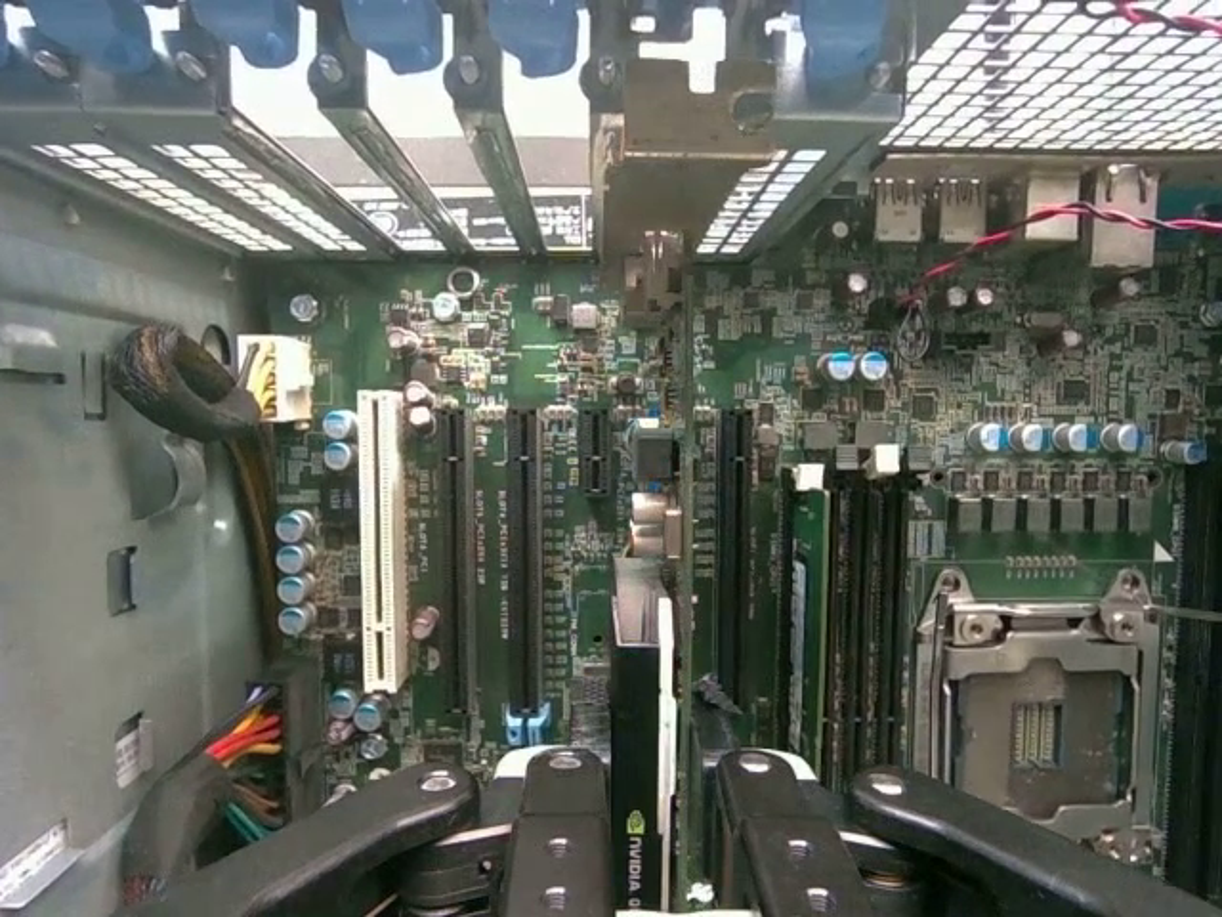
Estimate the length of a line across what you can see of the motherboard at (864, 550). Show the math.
Real span ≈ 27.1 cm
Edges: (281, 588), (1182, 530)
Apparent span = √((1182 - 281)² + (588 - 530)²) = 903 px
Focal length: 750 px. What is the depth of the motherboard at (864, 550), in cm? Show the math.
Depth = focal length · real span / apparent span = 750 · 27.1 / 903 = 22.5 cm
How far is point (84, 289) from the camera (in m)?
0.152
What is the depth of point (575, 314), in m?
0.220
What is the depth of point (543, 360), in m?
0.222
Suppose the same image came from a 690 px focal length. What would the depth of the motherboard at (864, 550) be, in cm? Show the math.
Depth = focal length · real span / apparent span = 690 · 27.1 / 903 = 20.7 cm
